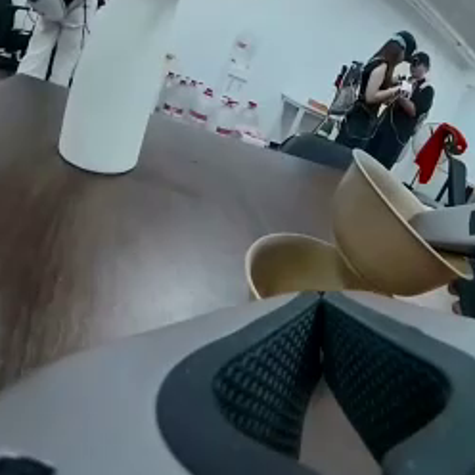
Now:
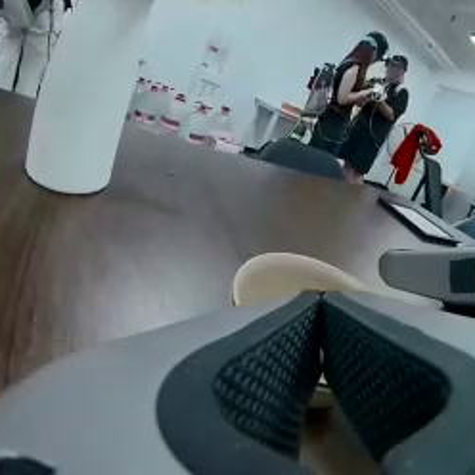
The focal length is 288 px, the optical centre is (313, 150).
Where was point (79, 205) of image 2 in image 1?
[106, 184]
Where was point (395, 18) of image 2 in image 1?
[424, 16]
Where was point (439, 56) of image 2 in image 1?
[468, 55]
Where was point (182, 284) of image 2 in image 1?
[198, 259]
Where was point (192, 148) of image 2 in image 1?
[217, 139]
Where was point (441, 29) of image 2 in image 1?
[470, 28]
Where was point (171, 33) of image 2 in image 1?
[200, 29]
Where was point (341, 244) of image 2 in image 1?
hidden
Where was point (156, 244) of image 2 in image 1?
[176, 222]
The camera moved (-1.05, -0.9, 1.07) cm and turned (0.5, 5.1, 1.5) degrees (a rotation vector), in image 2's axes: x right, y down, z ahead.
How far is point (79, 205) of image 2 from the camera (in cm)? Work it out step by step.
In image 1: (106, 184)
Lens distortion: too large to triangulate
Depth by eye ≈ 22.0 cm
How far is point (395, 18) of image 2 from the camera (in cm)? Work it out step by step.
In image 1: (424, 16)
Lens distortion: too large to triangulate
Depth by eye ≈ 407.0 cm
